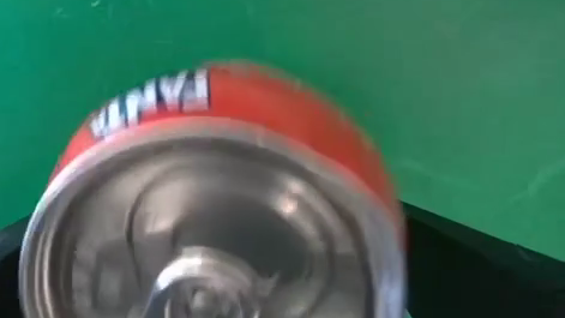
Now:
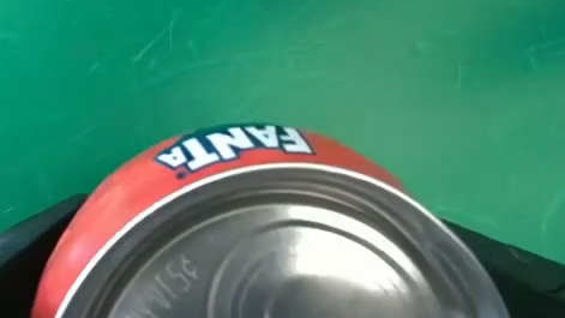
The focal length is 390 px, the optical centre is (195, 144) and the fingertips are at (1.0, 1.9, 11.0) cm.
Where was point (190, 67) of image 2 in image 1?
[146, 14]
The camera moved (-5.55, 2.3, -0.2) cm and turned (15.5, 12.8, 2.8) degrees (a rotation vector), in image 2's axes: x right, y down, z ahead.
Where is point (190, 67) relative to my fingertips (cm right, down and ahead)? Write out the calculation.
In image 1: (146, 14)
Lens distortion: small
With the camera's turn undone = (146, 14) rotated by (-15.5, -12.8, -2.8) degrees = (54, 125)
Shift in x = 54 - 190 = -136 px
Pixels from centre = 54 - 195 = -141 px
Depth = (focal length * move right - pixels from centre * move ahead) / shift = (390 * (-5.55) - (-141) * (-0.2)) / (-136) = (-2164.5 - 28.2) / (-136) = -2192.7 / (-136) = 16.1 cm
Right of the camera = (x - centre x) * depth / focal length = (190 - 195) * 16.1 / 390 = -0.2 cm
Down from the camera = (y - centre y) * depth / focal length = (67 - 144) * 16.1 / 390 = -3.2 cm
Offset = (right, down, depth) - fingertips = (-0.2, -3.2, 16.1) - (1.0, 1.9, 11.0) = (-1.2, -5.1, 5.1) cm
Is that point where the fingertips would close? no
